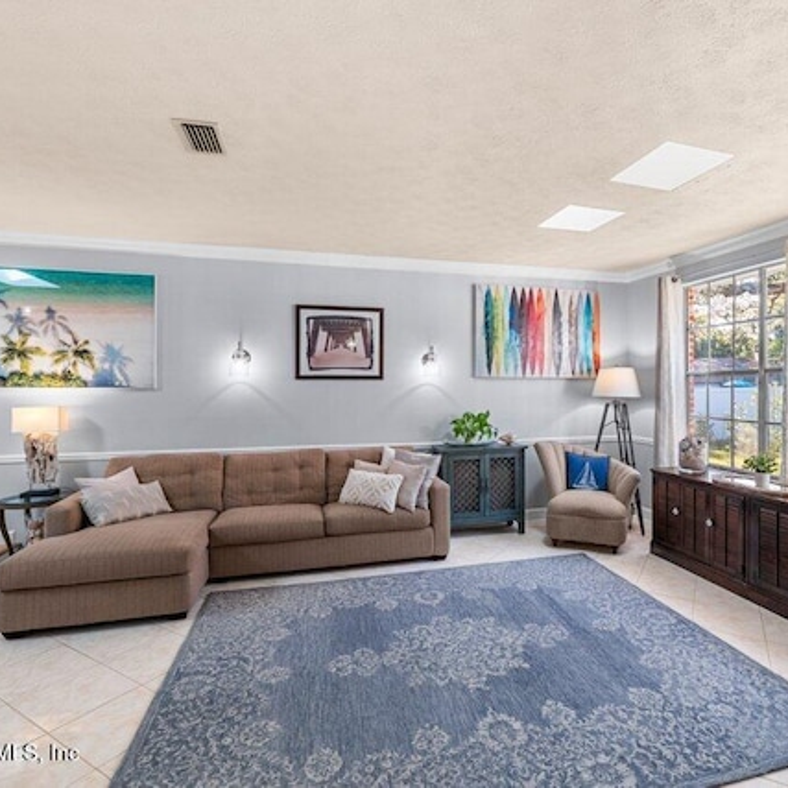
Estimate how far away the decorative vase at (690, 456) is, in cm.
417.6
